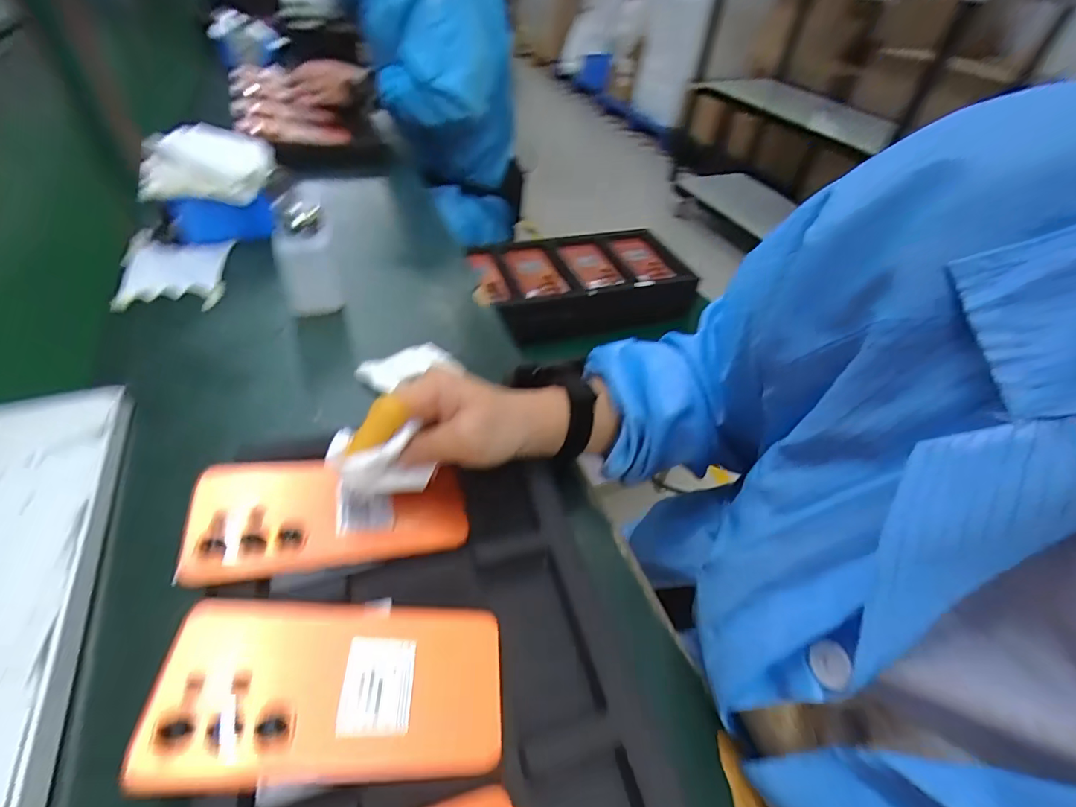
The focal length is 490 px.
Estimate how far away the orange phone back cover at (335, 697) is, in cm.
25.6
